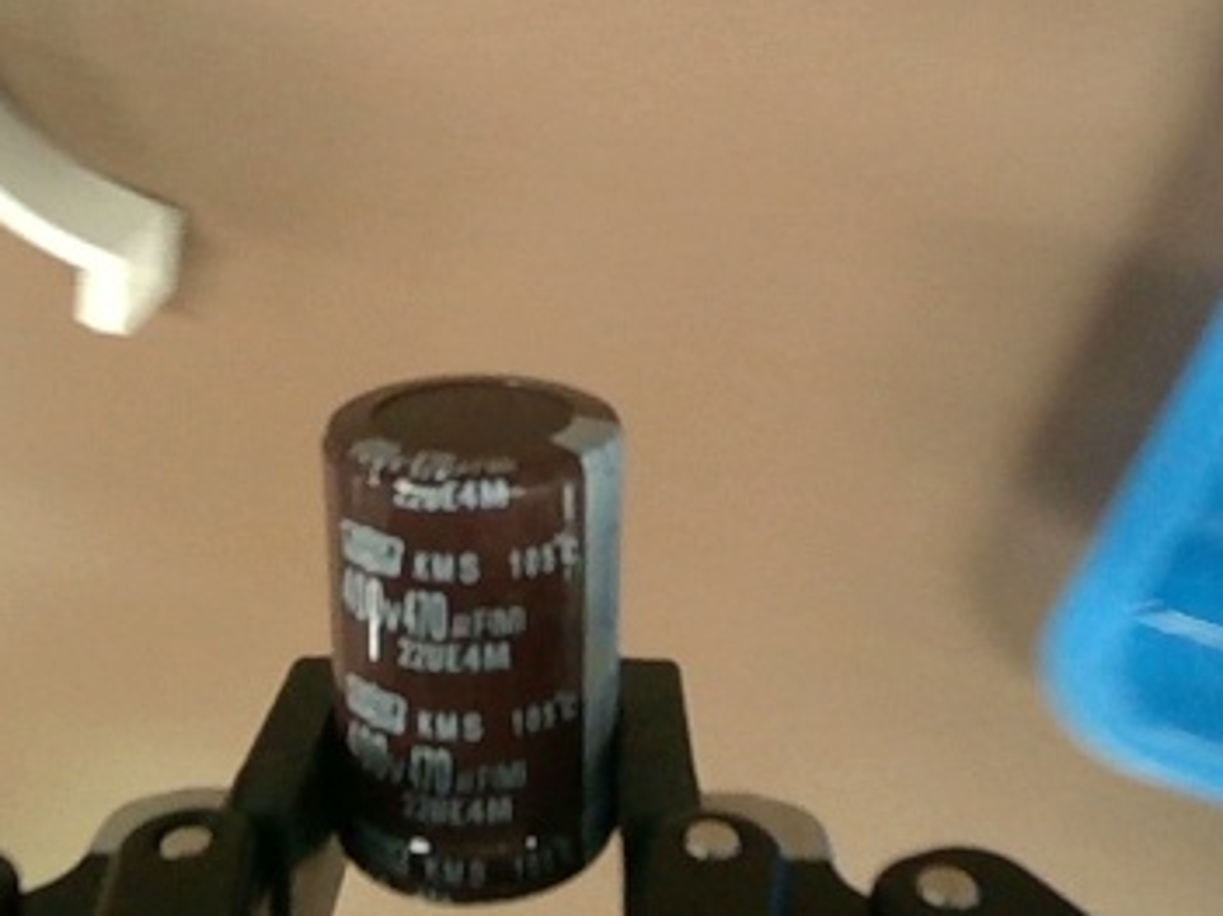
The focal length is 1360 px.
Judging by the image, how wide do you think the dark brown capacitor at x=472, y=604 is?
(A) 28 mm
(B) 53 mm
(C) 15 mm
A
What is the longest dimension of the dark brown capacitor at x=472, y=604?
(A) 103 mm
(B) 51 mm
B
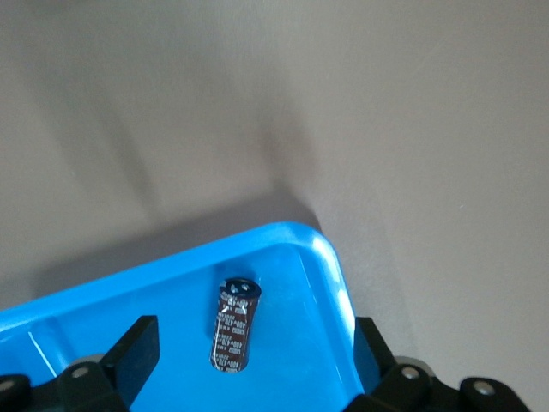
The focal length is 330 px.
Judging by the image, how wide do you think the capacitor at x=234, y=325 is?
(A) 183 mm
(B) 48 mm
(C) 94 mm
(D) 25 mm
D
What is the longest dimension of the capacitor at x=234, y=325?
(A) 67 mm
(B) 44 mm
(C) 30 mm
A
